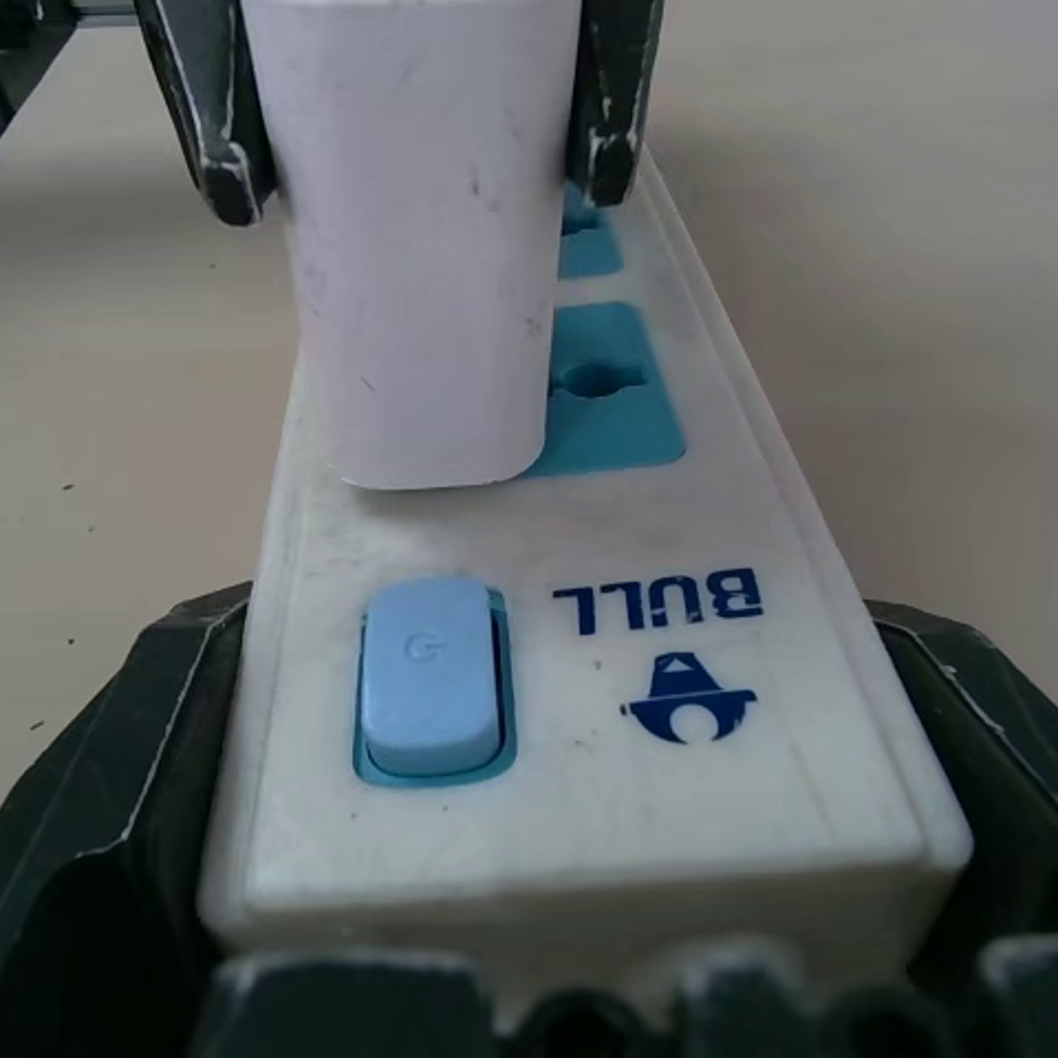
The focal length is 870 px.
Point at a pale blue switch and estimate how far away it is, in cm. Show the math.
Location: (430, 721)
Endpoints: (363, 683), (495, 671)
Size in the image = √((495 − 363)² + (683 − 671)²) = 133 px
True size ≈ 1.1 cm
Depth = focal length × true size / size in the image = 870 × 1.1 / 133 = 7.2 cm
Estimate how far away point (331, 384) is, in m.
0.084
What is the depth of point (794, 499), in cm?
8.6
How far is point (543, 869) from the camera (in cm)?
6.3
